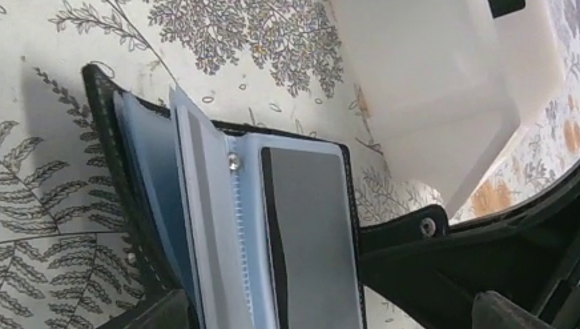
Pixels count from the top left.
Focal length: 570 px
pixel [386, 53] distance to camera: 294 mm.
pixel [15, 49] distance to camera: 176 mm.
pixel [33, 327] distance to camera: 161 mm.
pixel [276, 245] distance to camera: 222 mm.
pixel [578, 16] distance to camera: 809 mm.
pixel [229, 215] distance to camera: 197 mm.
